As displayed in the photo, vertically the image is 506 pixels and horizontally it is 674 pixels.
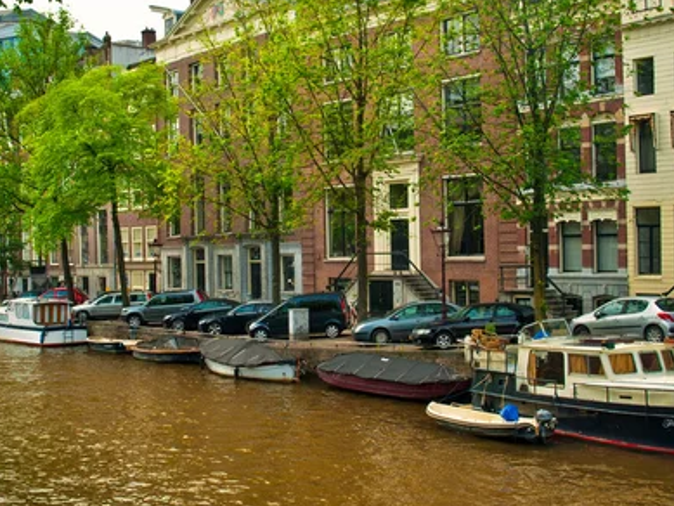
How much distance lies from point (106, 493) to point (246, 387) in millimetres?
12435

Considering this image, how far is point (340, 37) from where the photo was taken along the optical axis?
3521 centimetres

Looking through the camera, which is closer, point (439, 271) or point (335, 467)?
point (335, 467)

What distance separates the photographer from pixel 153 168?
152ft

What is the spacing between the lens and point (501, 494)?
17.9 metres

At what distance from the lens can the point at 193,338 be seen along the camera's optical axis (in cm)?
3780

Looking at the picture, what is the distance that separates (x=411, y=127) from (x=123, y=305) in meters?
20.0

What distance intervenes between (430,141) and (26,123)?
945 inches

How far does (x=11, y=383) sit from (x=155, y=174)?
54.2 ft

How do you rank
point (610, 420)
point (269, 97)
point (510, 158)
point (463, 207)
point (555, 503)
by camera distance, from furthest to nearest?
point (463, 207), point (269, 97), point (510, 158), point (610, 420), point (555, 503)

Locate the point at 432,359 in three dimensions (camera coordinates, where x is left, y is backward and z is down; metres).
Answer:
(-2.91, -28.70, 3.25)

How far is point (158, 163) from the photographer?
145ft

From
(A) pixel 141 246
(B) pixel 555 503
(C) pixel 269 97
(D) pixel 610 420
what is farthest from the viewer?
(A) pixel 141 246

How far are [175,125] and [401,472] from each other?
138 feet

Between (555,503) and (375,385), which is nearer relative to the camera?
(555,503)

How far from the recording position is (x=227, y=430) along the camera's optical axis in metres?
23.9

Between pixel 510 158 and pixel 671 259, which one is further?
pixel 671 259

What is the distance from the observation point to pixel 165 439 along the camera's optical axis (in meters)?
23.1

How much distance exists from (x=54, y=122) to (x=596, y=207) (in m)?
26.8

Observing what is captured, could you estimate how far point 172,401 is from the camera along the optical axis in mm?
28494

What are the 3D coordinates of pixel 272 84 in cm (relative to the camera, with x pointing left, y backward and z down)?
(244, -3549, -643)

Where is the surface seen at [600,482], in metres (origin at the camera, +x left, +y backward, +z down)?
(-5.21, -18.69, 4.55)

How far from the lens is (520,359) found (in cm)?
2374
